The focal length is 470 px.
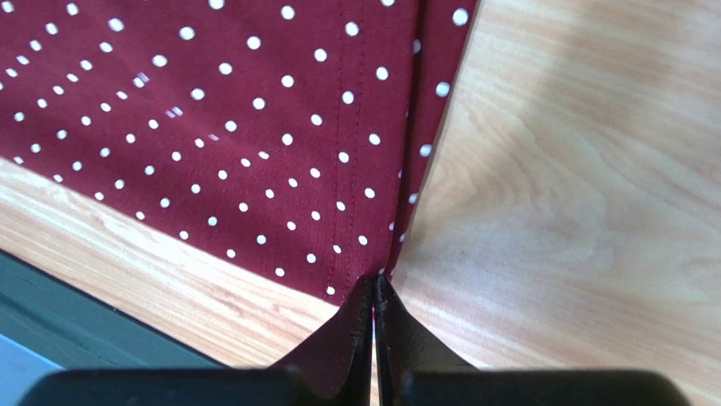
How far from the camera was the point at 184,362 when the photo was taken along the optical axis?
10.60 inches

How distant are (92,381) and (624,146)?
0.356 feet

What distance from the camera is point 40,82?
0.171 metres

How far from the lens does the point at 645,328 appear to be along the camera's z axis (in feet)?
0.422

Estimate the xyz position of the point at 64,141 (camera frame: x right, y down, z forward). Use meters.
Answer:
(-0.116, -0.024, 0.187)

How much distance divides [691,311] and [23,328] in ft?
1.299

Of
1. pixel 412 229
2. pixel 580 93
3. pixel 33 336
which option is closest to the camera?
pixel 580 93

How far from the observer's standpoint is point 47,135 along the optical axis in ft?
0.617

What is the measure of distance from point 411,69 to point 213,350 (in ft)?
0.655

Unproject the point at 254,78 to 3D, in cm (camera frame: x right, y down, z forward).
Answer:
(-2.9, -3.4, 13.1)

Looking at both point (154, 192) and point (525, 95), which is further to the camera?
point (154, 192)

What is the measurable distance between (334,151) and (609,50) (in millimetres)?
73

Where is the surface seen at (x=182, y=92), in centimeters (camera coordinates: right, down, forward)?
(-5.3, -3.3, 14.3)

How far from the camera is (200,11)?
0.409 ft

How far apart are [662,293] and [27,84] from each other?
22.1 centimetres

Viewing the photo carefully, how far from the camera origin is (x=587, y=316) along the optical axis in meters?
0.135

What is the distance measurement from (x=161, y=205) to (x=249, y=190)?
0.046m

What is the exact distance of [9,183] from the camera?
0.754 ft

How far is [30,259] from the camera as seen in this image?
0.901 feet

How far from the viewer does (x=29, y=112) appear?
185mm

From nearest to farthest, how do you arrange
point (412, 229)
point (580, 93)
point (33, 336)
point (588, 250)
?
point (580, 93), point (588, 250), point (412, 229), point (33, 336)

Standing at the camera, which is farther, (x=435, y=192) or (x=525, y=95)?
(x=435, y=192)

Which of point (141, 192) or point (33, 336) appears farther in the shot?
point (33, 336)
